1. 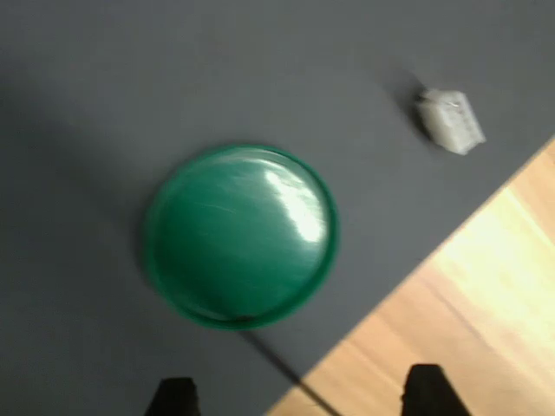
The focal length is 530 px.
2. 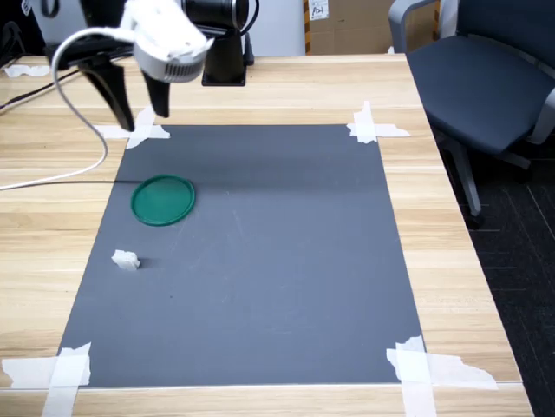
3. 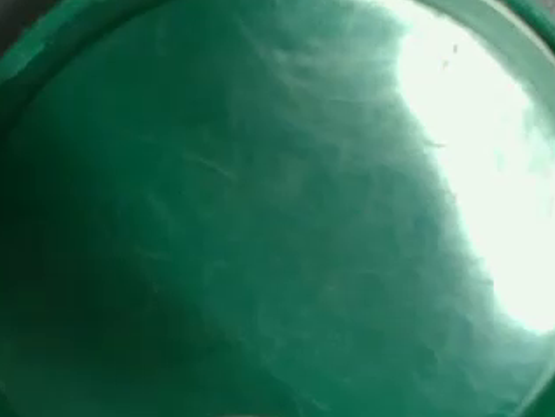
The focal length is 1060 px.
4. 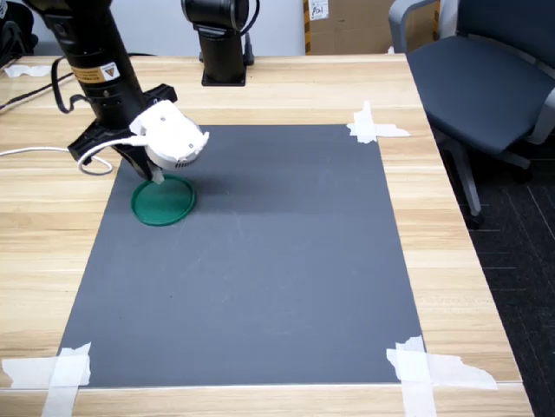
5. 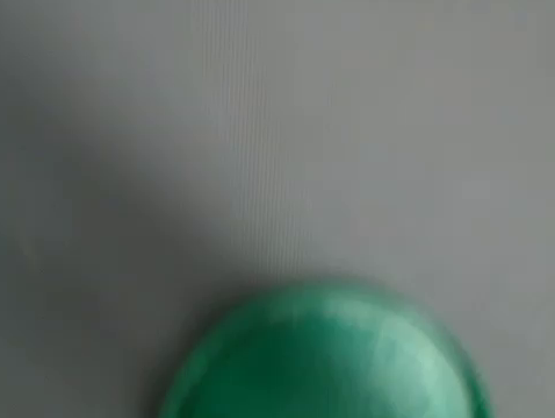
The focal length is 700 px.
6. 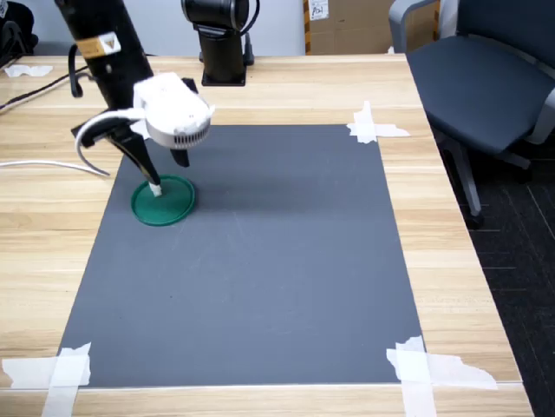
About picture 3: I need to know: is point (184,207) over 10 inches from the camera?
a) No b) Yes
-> a) No
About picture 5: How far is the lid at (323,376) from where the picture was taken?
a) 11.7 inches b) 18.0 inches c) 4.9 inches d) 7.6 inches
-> d) 7.6 inches
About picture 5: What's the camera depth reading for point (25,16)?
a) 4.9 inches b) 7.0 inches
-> b) 7.0 inches
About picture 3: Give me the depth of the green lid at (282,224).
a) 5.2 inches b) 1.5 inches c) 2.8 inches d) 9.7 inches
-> a) 5.2 inches
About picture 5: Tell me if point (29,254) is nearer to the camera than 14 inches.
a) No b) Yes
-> b) Yes
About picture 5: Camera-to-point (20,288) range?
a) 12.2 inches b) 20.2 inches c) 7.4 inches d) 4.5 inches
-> c) 7.4 inches
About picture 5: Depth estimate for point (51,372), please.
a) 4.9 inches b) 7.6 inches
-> b) 7.6 inches
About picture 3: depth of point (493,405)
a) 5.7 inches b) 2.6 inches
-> a) 5.7 inches
